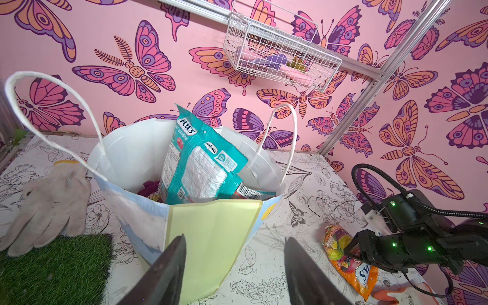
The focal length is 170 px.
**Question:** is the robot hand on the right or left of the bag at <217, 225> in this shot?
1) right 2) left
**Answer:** 1) right

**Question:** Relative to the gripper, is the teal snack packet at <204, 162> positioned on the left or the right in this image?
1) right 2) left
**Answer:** 2) left

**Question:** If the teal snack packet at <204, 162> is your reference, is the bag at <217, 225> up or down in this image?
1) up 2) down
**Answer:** 2) down

